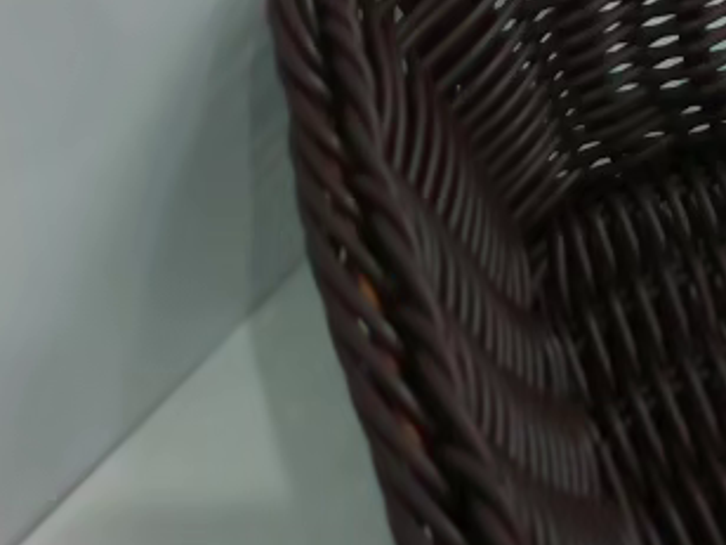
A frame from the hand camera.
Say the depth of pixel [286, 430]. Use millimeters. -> It's roughly 377mm from the lens.
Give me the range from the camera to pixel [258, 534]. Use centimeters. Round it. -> The depth is 37cm.
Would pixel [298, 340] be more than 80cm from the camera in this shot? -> No.
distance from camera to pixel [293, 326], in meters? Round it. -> Pixel [293, 326] sits about 0.38m away.
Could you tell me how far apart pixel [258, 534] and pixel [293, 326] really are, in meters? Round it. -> approx 0.05m
